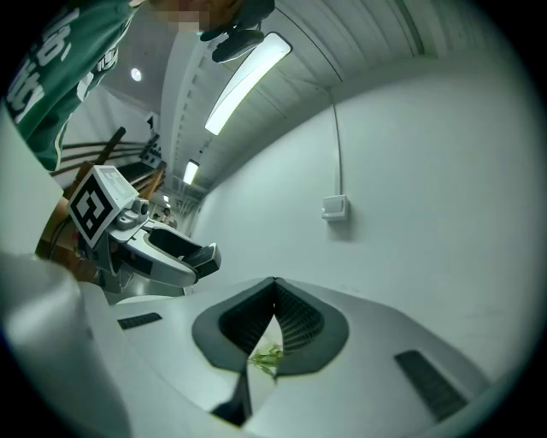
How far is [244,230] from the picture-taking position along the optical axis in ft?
3.097

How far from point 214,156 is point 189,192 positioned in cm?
204.4

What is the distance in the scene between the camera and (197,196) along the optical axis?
3.669 m

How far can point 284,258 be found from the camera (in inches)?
22.24

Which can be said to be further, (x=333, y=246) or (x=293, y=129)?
(x=293, y=129)

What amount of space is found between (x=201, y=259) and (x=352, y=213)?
0.456 m

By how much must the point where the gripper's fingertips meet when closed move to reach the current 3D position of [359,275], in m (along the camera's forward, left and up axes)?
(0.218, -0.255, -0.125)

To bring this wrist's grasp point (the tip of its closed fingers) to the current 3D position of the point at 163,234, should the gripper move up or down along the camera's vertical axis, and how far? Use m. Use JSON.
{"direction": "up", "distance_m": 0.021}

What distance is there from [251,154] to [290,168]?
96.4 cm

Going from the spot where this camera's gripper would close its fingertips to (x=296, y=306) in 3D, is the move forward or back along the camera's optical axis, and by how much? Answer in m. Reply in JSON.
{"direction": "back", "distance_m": 0.037}

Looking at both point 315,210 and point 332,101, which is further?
point 332,101

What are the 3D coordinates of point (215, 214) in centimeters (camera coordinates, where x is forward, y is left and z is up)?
(172.5, 85.6, 2.6)

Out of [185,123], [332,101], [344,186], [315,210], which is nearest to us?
[344,186]

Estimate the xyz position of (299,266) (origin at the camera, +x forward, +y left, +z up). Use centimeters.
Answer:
(49.4, -9.4, -20.3)

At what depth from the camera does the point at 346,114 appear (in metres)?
0.587

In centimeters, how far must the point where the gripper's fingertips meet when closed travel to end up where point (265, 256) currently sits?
58.3

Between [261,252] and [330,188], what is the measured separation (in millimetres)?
487

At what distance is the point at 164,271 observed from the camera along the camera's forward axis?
4.29 inches

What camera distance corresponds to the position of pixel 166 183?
3116mm

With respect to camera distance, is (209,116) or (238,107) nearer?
(209,116)

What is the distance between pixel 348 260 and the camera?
0.369 m

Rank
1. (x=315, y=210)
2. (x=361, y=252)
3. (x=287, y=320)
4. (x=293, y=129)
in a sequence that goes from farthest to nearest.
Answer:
(x=293, y=129) → (x=315, y=210) → (x=361, y=252) → (x=287, y=320)

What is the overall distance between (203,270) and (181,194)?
14.974 feet

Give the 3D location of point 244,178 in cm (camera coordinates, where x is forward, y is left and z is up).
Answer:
(138.3, 35.9, 42.2)

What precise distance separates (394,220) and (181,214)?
5420mm

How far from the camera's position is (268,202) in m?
0.830

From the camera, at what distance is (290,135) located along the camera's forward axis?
38.37 inches
